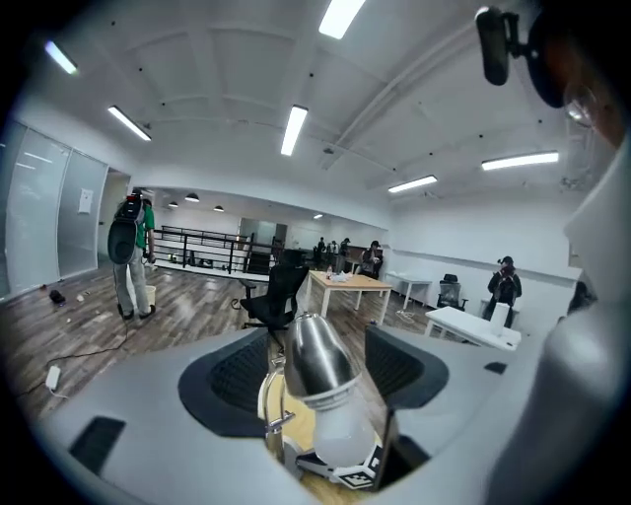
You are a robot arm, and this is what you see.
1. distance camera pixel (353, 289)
6.5 feet
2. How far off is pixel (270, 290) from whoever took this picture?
4.4 feet
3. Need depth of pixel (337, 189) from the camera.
13.5 feet
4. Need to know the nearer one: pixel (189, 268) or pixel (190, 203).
Pixel (189, 268)
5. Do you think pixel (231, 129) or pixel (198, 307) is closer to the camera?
Pixel (198, 307)
